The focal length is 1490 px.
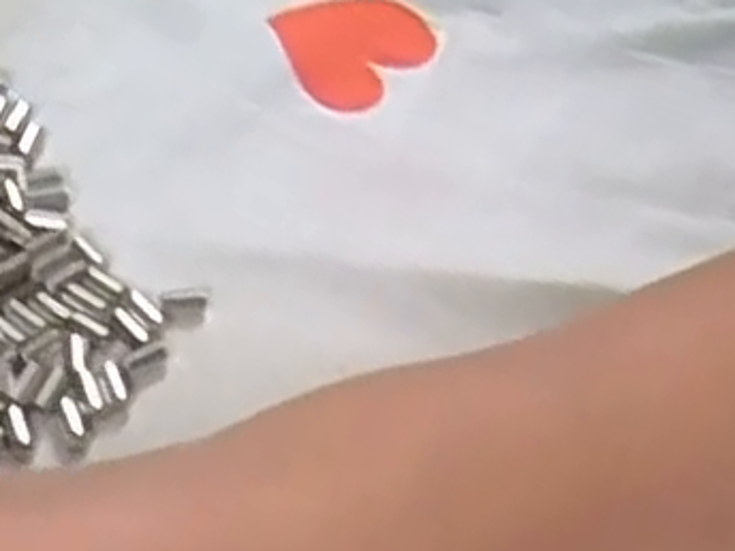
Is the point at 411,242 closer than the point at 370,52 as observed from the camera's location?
Yes

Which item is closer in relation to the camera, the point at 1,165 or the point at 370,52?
the point at 1,165

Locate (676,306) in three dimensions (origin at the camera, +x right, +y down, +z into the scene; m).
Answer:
(0.055, 0.006, 0.275)

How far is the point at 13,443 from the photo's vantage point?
319 mm

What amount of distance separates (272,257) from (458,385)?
0.12 meters

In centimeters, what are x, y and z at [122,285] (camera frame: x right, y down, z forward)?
(-5.8, 0.2, 35.2)

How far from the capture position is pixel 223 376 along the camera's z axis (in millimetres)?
341

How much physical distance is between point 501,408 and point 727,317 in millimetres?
52

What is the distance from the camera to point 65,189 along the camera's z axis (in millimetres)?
369

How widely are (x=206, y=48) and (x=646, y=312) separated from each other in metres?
0.17

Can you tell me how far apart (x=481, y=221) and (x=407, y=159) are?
0.03 meters

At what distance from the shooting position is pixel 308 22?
40.9 cm

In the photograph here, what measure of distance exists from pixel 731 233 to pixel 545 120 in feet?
0.18

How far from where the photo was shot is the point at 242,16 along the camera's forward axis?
41.3 centimetres

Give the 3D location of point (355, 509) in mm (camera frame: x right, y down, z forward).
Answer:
(-2, 35, 226)

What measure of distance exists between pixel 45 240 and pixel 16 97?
54mm

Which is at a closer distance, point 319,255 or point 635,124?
point 319,255

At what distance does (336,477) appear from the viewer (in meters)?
0.23

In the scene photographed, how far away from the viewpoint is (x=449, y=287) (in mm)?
357

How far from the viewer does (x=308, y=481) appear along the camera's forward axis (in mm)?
224

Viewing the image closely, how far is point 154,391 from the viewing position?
13.19 inches
